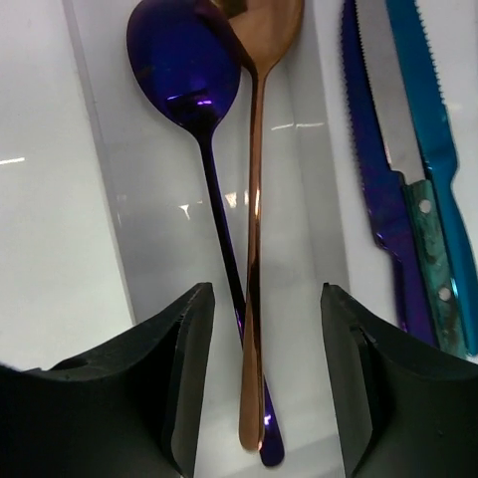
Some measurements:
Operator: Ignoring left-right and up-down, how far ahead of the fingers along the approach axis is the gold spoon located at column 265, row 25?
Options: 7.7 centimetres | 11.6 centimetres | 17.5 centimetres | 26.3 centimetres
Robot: 7.7 centimetres
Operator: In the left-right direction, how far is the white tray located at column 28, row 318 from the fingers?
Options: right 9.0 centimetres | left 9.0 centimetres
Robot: left 9.0 centimetres
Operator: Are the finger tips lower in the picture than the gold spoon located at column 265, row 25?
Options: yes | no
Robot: yes
